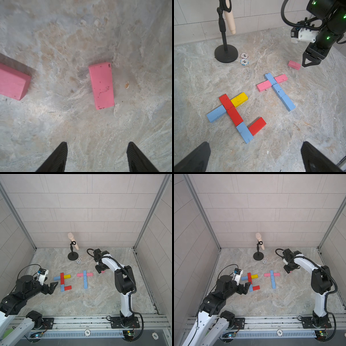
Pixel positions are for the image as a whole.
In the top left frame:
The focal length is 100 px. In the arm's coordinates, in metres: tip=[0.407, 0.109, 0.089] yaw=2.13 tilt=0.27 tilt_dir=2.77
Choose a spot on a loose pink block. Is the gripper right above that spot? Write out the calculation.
Loose pink block: at (101, 86)
Going straight down, the gripper lands at: (87, 110)
Gap right in the picture ≈ 0.018 m
Gap up in the picture ≈ 0.043 m
Picture right, in the arm's axes = (cos(yaw), sin(yaw)) = (cos(2.13), sin(2.13)) = (-0.531, 0.848)
Picture up, in the arm's axes = (-sin(yaw), cos(yaw)) = (-0.848, -0.531)
Move = gap right · picture right + gap up · picture up = 0.018 · (-0.531, 0.848) + 0.043 · (-0.848, -0.531) = (-0.046, -0.008) m
New position = tip + move = (0.407, 0.109) + (-0.046, -0.008) = (0.361, 0.101) m
Distance to move = √((-0.046)² + (-0.008)²) = 0.047 m
Lined up (within 0.02 m)? 0.047 ≥ 0.02, so no
